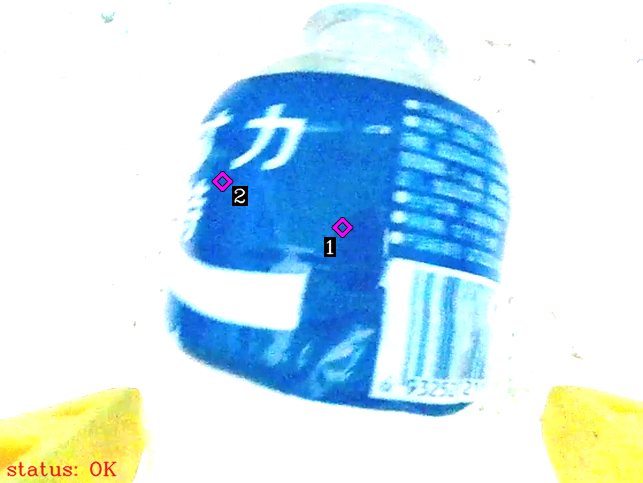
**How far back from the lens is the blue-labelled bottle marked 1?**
Roughly 0.060m

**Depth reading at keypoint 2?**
Roughly 0.070m

